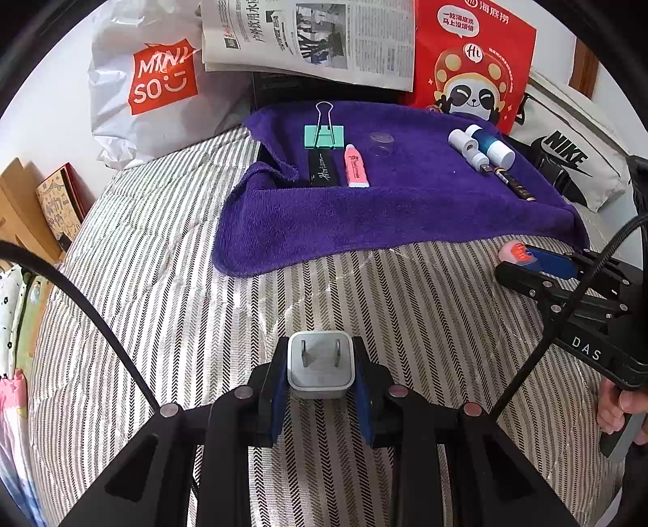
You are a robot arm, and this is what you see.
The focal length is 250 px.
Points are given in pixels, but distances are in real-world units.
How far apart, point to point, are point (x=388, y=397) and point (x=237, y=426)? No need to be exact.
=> 2 in
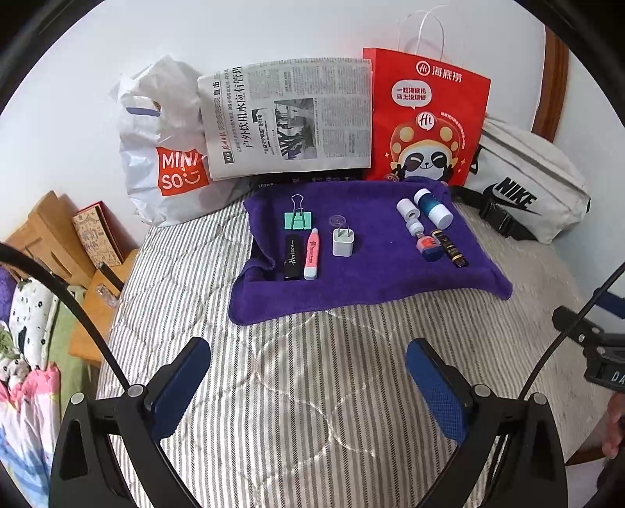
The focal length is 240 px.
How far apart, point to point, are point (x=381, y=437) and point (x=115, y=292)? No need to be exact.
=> 27 in
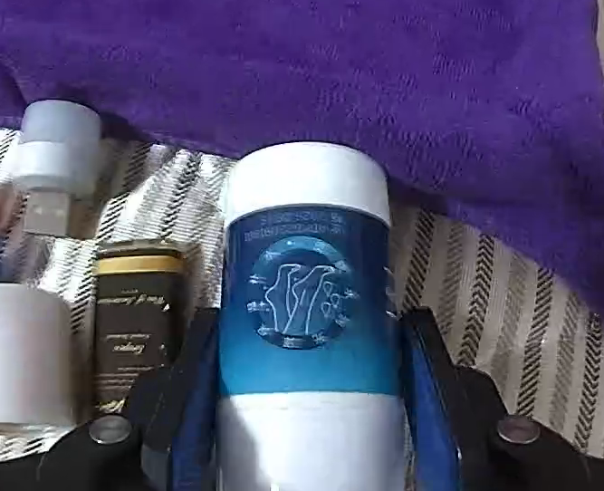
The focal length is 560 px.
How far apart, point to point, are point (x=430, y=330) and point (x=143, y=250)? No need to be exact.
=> 3 in
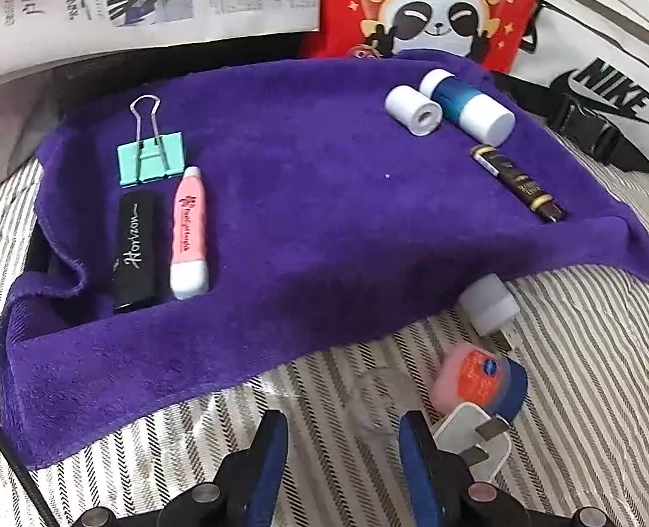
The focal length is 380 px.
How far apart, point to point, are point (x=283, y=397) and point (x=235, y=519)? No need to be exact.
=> 3 in
